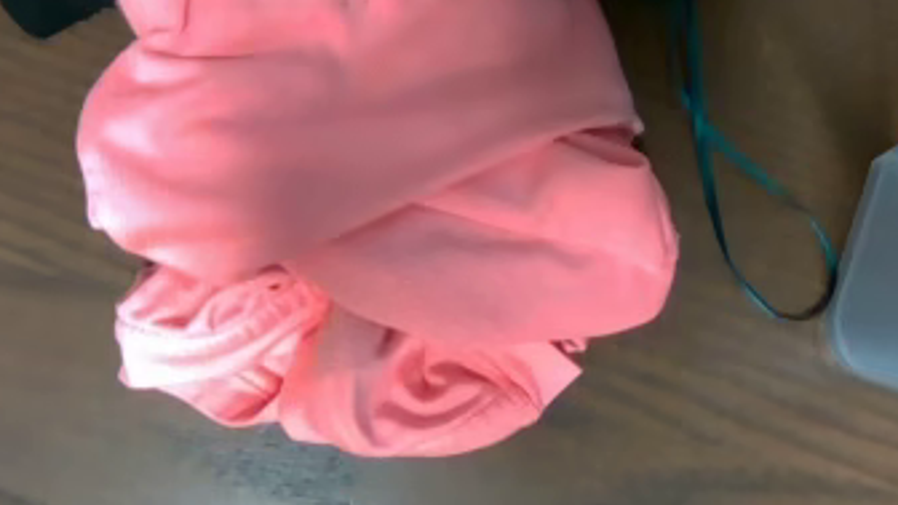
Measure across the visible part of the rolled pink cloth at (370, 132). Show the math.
True size: about 13.8 cm
Edge pixels: (84, 181), (627, 90)
Size in pixels = sqrt((627 - 84)^2 + (181 - 90)^2) = 551 px
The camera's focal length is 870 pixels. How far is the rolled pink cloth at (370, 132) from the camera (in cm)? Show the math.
Distance from the camera = focal length * true size / size in pixels = 870 * 13.8 / 551 = 21.8 cm
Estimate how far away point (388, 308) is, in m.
0.21
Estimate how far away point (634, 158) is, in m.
0.23
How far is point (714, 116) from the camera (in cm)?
27.0
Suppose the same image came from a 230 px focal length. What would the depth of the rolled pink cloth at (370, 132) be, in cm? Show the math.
Distance from the camera = focal length * true size / size in pixels = 230 * 13.8 / 551 = 5.8 cm
